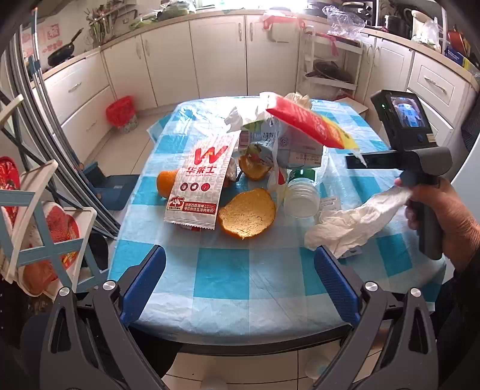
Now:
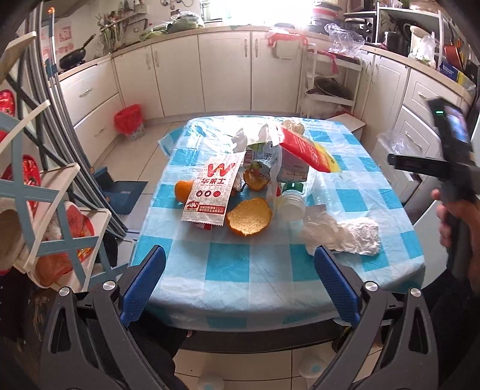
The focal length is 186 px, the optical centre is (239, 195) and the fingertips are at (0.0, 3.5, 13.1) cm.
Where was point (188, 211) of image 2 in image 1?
[171, 210]
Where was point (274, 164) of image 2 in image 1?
[277, 146]
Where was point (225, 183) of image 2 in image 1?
[215, 172]
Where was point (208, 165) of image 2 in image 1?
[195, 150]
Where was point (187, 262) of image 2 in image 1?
[172, 273]
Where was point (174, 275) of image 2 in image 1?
[157, 290]
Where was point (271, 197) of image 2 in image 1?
[274, 187]
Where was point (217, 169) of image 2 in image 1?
[206, 155]
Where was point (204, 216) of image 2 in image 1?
[190, 216]
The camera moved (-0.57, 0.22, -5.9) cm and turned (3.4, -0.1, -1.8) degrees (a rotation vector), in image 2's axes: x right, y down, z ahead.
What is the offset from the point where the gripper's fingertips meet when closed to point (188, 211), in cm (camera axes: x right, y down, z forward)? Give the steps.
Match in image 1: (171, 210)
Lens distortion: too large to triangulate
Depth ≈ 26.0 cm
Right of the camera = (x - centre x) * depth / focal length = (188 - 239) * 26.0 / 186 = -7.1 cm
Down from the camera = (y - centre y) * depth / focal length = (211 - 195) * 26.0 / 186 = 2.2 cm
Offset = (right, down, depth) - fingertips = (-7.1, 2.2, 26.0) - (0.0, 3.5, 13.1) = (-7.1, -1.3, 12.9) cm
Is that point where the fingertips would close? no
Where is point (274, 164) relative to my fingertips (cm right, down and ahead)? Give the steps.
Match in image 1: (277, 146)
Lens distortion: small
With the camera's turn undone = (277, 146) rotated by (-3.4, 0.1, 1.8) degrees = (278, 159)
Shift in y = 159 - 164 = -5 px, too small to triangulate
Depth ≈ 24.4 cm
Right of the camera = (x - centre x) * depth / focal length = (274 - 239) * 24.4 / 186 = 4.6 cm
Down from the camera = (y - centre y) * depth / focal length = (164 - 195) * 24.4 / 186 = -4.1 cm
Offset = (right, down, depth) - fingertips = (4.6, -4.1, 24.4) - (0.0, 3.5, 13.1) = (4.6, -7.6, 11.3) cm
Is that point where the fingertips would close? no
